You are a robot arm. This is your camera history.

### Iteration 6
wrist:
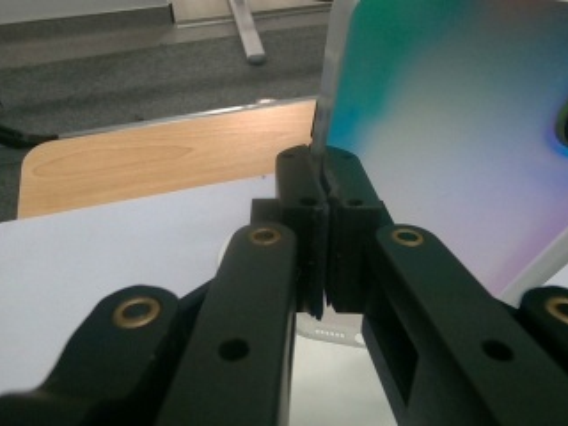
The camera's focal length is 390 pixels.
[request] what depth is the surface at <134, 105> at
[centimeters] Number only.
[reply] 127
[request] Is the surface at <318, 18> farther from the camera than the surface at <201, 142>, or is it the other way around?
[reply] surface at <318, 18>
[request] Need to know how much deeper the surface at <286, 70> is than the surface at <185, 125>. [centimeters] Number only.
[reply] 104

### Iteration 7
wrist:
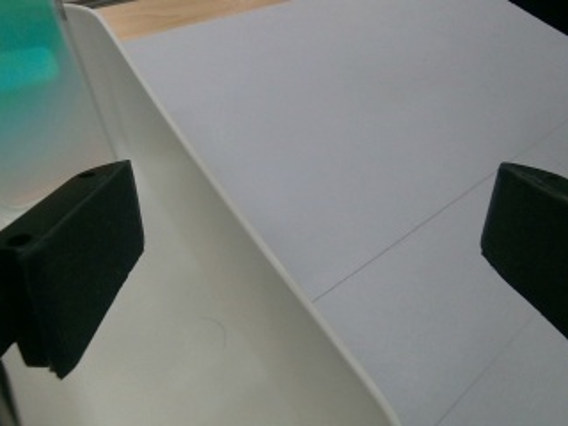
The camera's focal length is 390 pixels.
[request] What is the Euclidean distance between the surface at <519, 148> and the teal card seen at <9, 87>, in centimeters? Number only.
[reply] 40
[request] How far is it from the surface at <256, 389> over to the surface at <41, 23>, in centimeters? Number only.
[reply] 23
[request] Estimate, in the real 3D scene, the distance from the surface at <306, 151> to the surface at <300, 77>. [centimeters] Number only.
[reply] 10

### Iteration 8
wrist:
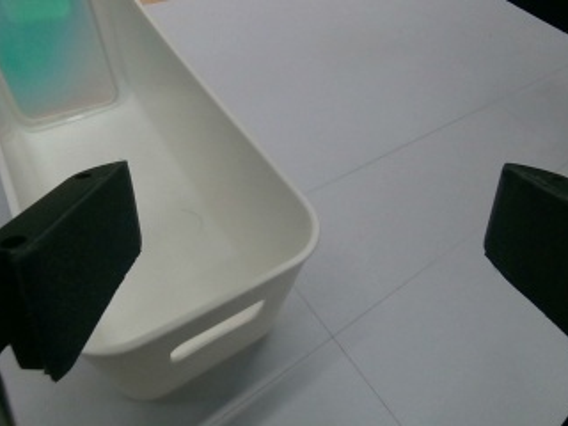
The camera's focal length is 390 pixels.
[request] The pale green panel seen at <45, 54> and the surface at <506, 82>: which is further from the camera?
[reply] surface at <506, 82>
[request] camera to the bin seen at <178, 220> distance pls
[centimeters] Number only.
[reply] 25
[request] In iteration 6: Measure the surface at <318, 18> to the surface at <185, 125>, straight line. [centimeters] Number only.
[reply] 146
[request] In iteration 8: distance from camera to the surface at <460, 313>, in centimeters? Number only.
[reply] 24
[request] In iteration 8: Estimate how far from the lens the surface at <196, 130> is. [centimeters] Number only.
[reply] 23
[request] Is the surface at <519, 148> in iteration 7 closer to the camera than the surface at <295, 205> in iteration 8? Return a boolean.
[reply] False
